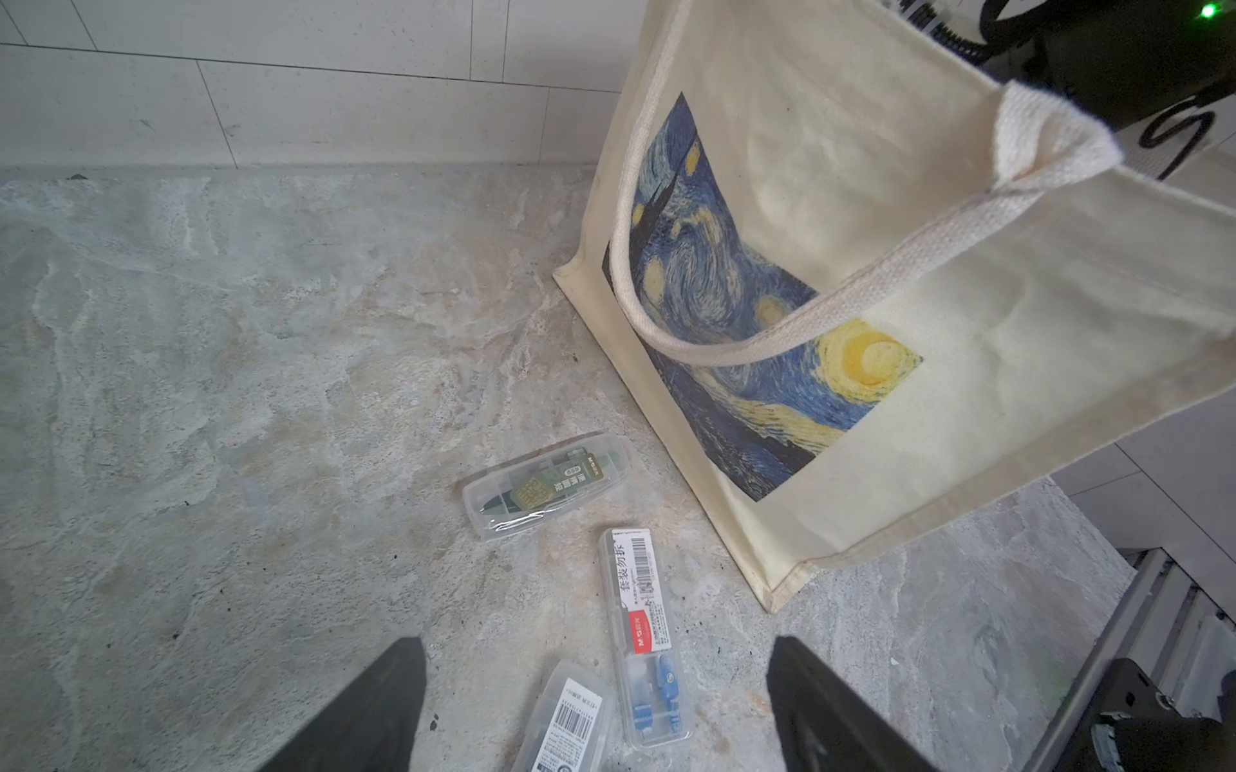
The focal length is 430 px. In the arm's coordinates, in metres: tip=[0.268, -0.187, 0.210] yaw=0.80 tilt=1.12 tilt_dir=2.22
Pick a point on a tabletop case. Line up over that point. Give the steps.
Tabletop case: at (645, 635)
Spot straight below the gripper: (501, 705)
Error right in the picture ≈ 0.085 m
Error up in the picture ≈ 0.036 m
Picture right, in the arm's axes = (cos(yaw), sin(yaw)) = (cos(0.80), sin(0.80)) = (0.697, 0.717)
Picture up, in the arm's axes = (-sin(yaw), cos(yaw)) = (-0.717, 0.697)
Move = error right × picture right + error up × picture up = 0.085 × (0.697, 0.717) + 0.036 × (-0.717, 0.697) = (0.033, 0.086) m
Target = tip + move = (0.268, -0.187) + (0.033, 0.086) = (0.301, -0.101) m
Distance to move = √(0.033² + 0.086²) = 0.092 m
Lined up to begin with (within 0.02 m)? 0.092 ≥ 0.02, so no
